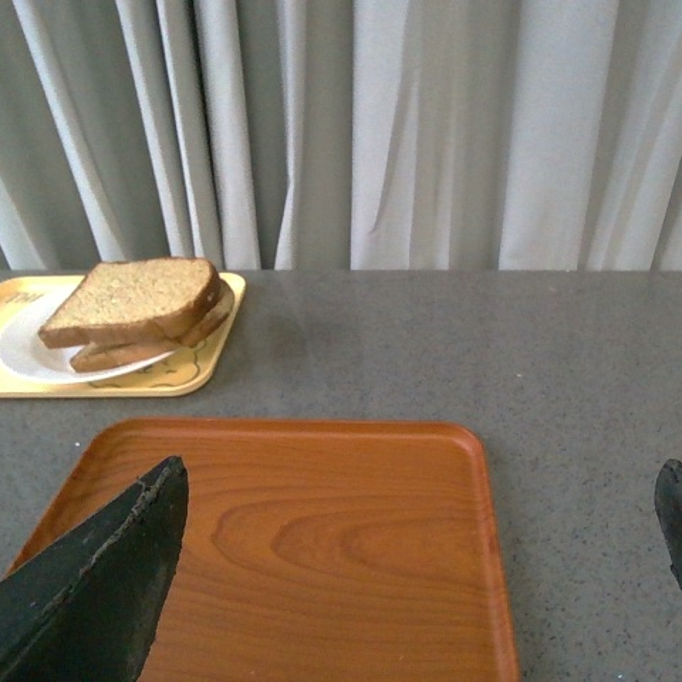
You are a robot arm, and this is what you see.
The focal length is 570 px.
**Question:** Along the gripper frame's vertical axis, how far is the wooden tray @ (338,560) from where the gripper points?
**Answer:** down by 9.0 in

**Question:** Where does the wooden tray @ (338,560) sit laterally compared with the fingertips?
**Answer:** left by 1.3 in

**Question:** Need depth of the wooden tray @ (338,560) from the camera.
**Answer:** approx. 14.2 in

